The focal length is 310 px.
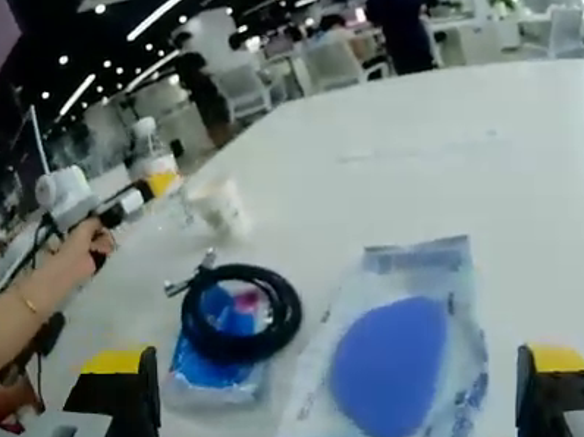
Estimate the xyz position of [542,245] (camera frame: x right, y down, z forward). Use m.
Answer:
(0.216, 0.025, 0.206)

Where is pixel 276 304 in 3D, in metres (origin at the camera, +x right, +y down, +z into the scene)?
(-0.015, 0.078, 0.276)

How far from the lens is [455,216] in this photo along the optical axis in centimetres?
28.8

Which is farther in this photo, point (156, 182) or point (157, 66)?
point (157, 66)

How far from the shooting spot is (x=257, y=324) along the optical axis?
0.910 feet

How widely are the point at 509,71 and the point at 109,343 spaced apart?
3.477 feet

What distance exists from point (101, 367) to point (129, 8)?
5.006 meters

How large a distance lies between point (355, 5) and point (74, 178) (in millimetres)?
3330

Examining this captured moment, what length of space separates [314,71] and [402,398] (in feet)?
8.842

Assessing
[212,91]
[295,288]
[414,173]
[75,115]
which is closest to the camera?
[295,288]

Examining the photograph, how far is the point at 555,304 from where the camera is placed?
6.34 inches

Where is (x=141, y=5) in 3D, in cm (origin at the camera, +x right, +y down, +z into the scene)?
(-234.6, -306.9, 339.0)

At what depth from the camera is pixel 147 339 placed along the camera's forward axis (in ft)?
1.059

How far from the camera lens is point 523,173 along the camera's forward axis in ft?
0.954

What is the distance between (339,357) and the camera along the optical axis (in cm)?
20.7

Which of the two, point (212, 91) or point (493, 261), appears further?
point (212, 91)

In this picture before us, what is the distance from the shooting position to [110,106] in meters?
4.461

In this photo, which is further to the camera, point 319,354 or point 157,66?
point 157,66

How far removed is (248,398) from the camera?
206 mm

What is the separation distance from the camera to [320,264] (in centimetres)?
31.6

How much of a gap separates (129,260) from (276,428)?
45.6cm

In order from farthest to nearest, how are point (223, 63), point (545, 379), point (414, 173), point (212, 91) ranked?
point (212, 91)
point (223, 63)
point (414, 173)
point (545, 379)

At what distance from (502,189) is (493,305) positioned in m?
0.160
